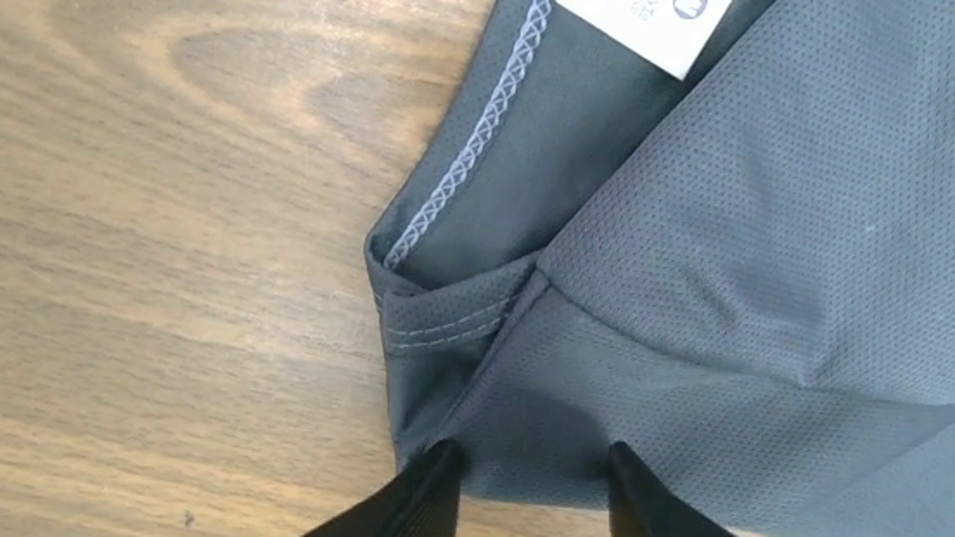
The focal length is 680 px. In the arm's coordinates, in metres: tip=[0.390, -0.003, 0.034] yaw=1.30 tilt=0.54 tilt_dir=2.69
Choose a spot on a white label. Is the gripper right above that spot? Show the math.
White label: pixel (658, 0)
Spot straight below the gripper: (526, 440)
Error right in the picture ≈ 0.027 m
Error up in the picture ≈ 0.092 m
Picture right, in the arm's axes = (cos(yaw), sin(yaw)) = (cos(1.30), sin(1.30)) = (0.267, 0.964)
Picture up, in the arm's axes = (-sin(yaw), cos(yaw)) = (-0.964, 0.267)
Move = error right × picture right + error up × picture up = 0.027 × (0.267, 0.964) + 0.092 × (-0.964, 0.267) = (-0.081, 0.051) m
Target = tip + move = (0.390, -0.003) + (-0.081, 0.051) = (0.309, 0.048) m
Length of the move = √((-0.081)² + 0.051²) = 0.096 m
Lined up (within 0.02 m)? 0.096 ≥ 0.02, so no
